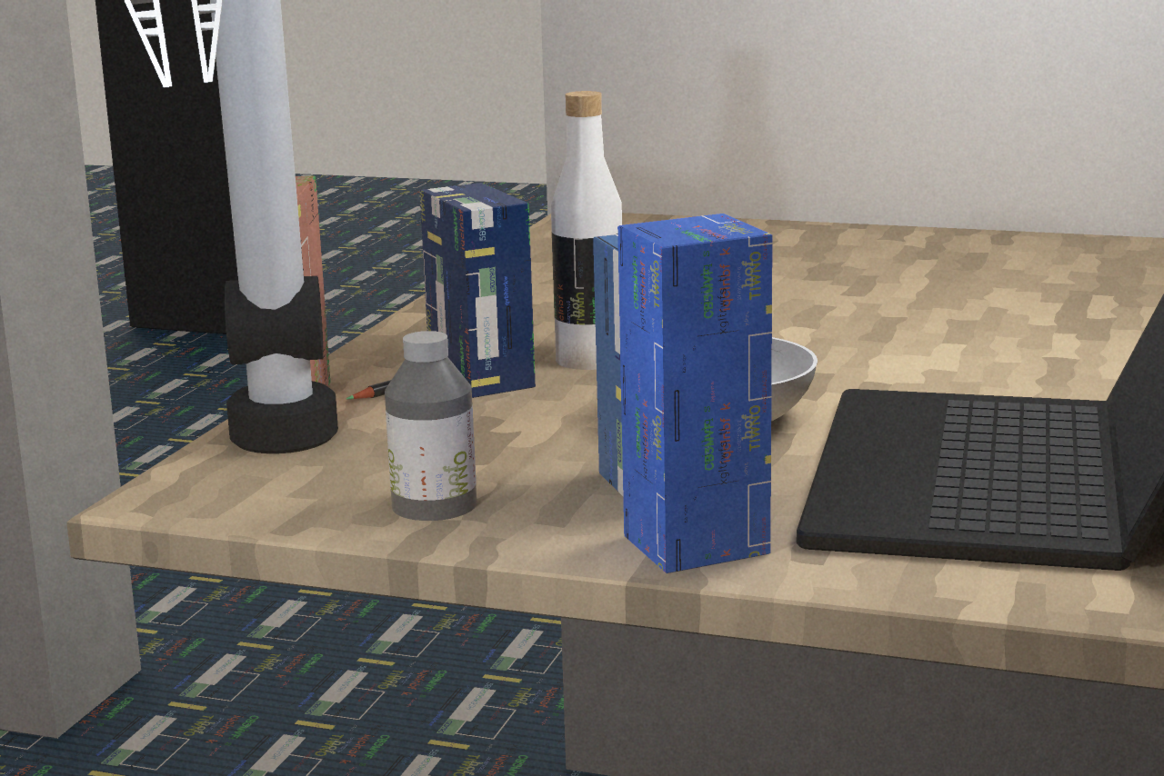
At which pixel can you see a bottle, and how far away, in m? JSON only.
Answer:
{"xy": [576, 227], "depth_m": 1.511}

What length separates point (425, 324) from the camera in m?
1.696

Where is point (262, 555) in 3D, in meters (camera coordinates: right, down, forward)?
(-0.213, 0.112, 1.206)

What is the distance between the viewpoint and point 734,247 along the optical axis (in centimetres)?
108.9

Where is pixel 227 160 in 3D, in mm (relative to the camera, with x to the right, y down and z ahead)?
(-254, -164, 1302)

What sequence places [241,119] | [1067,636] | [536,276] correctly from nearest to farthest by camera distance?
[1067,636]
[241,119]
[536,276]

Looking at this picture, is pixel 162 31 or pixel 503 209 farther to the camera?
pixel 503 209

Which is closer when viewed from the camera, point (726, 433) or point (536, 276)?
point (726, 433)

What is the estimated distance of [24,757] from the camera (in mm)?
2465

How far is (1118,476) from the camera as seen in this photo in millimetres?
1230

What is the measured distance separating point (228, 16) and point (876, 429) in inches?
21.74

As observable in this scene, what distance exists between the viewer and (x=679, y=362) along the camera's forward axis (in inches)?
43.17

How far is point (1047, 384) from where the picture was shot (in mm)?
1476

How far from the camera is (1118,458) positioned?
4.115 ft

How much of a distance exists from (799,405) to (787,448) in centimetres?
10.1

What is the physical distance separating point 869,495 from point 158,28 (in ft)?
1.995

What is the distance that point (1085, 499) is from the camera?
1.201 meters

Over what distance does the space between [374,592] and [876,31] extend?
105.2 cm
